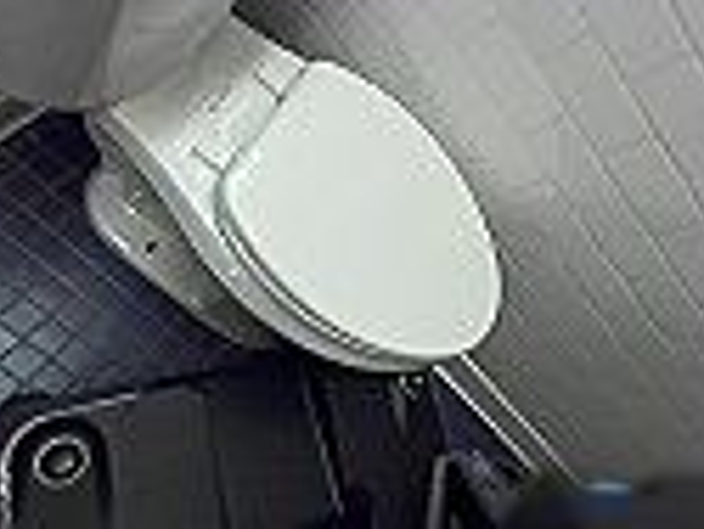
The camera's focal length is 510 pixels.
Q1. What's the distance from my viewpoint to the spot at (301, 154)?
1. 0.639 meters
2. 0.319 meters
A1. 1. 0.639 meters

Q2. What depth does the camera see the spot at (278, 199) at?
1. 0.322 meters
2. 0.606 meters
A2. 2. 0.606 meters

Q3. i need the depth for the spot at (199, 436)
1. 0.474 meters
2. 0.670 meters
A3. 2. 0.670 meters

